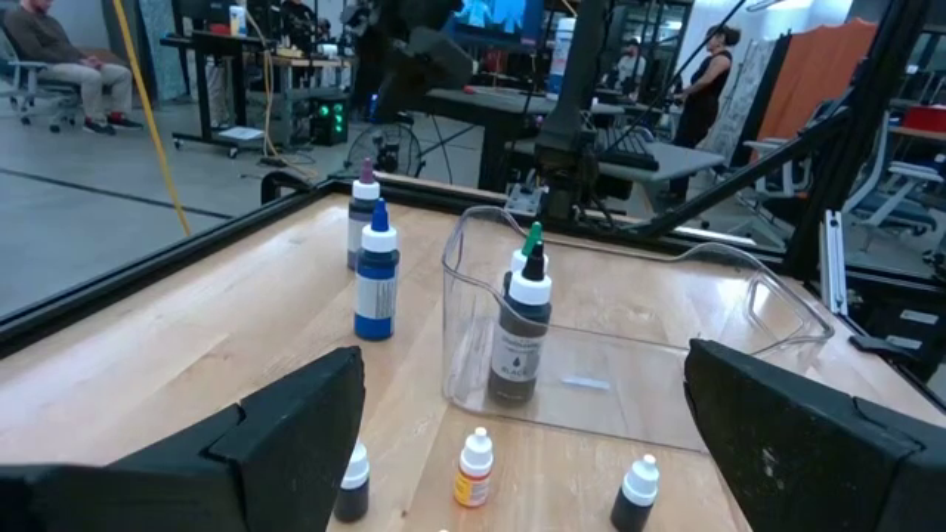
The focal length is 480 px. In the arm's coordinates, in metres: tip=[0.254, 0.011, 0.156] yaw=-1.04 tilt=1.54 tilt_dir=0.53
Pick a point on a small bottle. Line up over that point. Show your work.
Small bottle: pixel (639, 486)
Going straight down, the gripper lands: below the image
Error right in the image ≈ 0.096 m
Error up in the image ≈ 0.099 m
Image right, in the arm's axes = (cos(yaw), sin(yaw)) = (cos(-1.04), sin(-1.04)) = (0.506, -0.862)
Image up, in the arm's axes = (-sin(yaw), cos(yaw)) = (0.862, 0.506)
Move = error right · image right + error up · image up = 0.096 · (0.506, -0.862) + 0.099 · (0.862, 0.506) = (0.134, -0.033) m
Target = tip + move = (0.254, 0.011) + (0.134, -0.033) = (0.388, -0.022) m
Distance to move = √(0.134² + (-0.033)²) = 0.138 m
Lined up before the move (within 0.02 m)? 0.138 ≥ 0.02, so no
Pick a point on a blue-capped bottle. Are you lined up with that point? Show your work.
Blue-capped bottle: pixel (379, 257)
Going straight down, the gripper lands: below the image
Error right in the image ≈ -0.076 m
Error up in the image ≈ 0.252 m
Image right, in the arm's axes = (cos(yaw), sin(yaw)) = (cos(-1.04), sin(-1.04)) = (0.506, -0.862)
Image up, in the arm's axes = (-sin(yaw), cos(yaw)) = (0.862, 0.506)
Move = error right · image right + error up · image up = -0.076 · (0.506, -0.862) + 0.252 · (0.862, 0.506) = (0.179, 0.193) m
Target = tip + move = (0.254, 0.011) + (0.179, 0.193) = (0.433, 0.204) m
Distance to move = √(0.179² + 0.193²) = 0.263 m
Lined up (within 0.02 m)? 0.263 ≥ 0.02, so no
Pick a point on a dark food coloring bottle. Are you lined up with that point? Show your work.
Dark food coloring bottle: pixel (518, 334)
Going straight down, the gripper lands: below the image
Error right in the image ≈ 0.031 m
Error up in the image ≈ 0.183 m
Image right, in the arm's axes = (cos(yaw), sin(yaw)) = (cos(-1.04), sin(-1.04)) = (0.506, -0.862)
Image up, in the arm's axes = (-sin(yaw), cos(yaw)) = (0.862, 0.506)
Move = error right · image right + error up · image up = 0.031 · (0.506, -0.862) + 0.183 · (0.862, 0.506) = (0.173, 0.066) m
Target = tip + move = (0.254, 0.011) + (0.173, 0.066) = (0.427, 0.077) m
Distance to move = √(0.173² + 0.066²) = 0.185 m
Lined up (within 0.02 m)? 0.185 ≥ 0.02, so no
